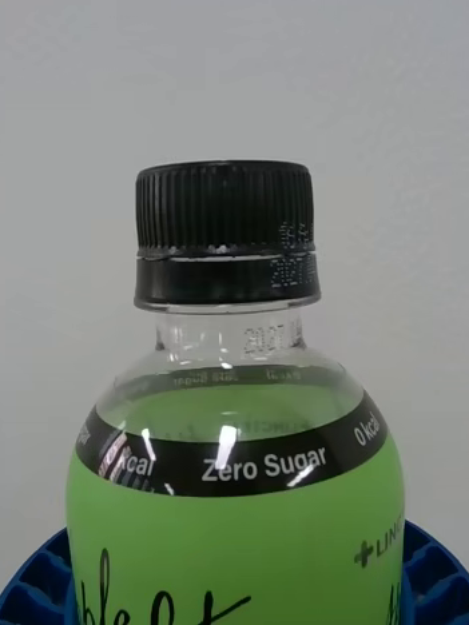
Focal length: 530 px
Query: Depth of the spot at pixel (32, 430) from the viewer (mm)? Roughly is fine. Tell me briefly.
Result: Estimated at 223 mm.
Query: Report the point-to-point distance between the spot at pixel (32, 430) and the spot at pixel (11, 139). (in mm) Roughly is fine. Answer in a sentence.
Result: It's about 119 mm.
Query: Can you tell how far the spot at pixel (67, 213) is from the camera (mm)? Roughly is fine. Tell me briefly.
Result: About 206 mm from the camera.
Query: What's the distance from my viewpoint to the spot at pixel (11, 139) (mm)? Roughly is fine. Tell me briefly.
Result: Roughly 205 mm.
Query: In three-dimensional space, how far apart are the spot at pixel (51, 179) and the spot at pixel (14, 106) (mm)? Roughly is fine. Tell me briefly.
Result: About 30 mm apart.
